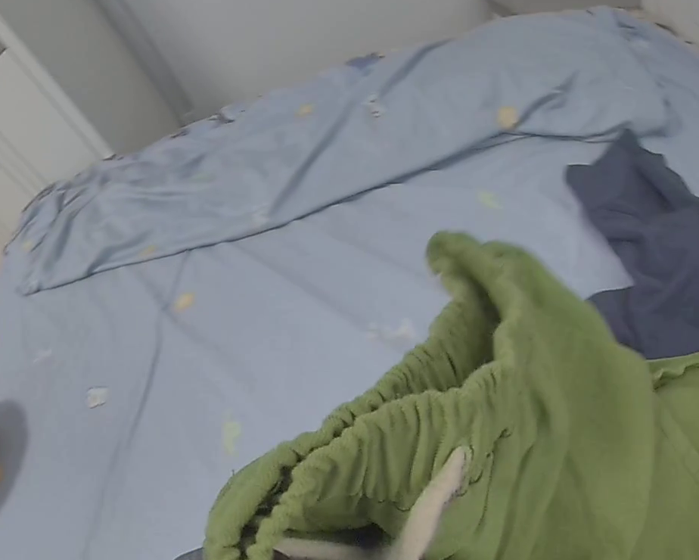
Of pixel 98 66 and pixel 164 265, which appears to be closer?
pixel 164 265

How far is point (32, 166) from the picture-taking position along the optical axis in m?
1.057

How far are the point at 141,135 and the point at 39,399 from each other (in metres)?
1.061

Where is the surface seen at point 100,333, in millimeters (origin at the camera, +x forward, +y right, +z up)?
(537, -394, -76)

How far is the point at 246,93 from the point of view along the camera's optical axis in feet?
4.858

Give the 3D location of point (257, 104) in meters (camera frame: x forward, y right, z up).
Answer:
(0.761, -0.166, 0.358)

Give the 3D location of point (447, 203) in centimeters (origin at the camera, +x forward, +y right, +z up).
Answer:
(51.3, 12.4, 9.6)

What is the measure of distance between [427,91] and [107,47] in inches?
47.25

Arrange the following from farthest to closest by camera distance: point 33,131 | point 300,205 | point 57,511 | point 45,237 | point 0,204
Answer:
1. point 0,204
2. point 33,131
3. point 45,237
4. point 300,205
5. point 57,511

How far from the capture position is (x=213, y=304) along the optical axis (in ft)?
1.660

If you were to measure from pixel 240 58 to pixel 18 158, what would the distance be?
35.13 inches

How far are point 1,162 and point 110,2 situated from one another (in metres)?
0.721

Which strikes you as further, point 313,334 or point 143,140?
point 143,140

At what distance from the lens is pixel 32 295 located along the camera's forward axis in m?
0.715

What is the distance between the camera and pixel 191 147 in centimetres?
81.5

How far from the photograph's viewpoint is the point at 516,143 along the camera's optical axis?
562 mm

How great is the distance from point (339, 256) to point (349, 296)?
0.222ft

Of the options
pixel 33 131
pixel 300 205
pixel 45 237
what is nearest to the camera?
pixel 300 205

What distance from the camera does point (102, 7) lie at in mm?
1126

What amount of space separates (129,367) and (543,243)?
1.756 ft

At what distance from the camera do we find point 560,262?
0.413 meters

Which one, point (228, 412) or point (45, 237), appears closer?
point (228, 412)

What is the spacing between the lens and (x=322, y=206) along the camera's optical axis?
57.0 centimetres
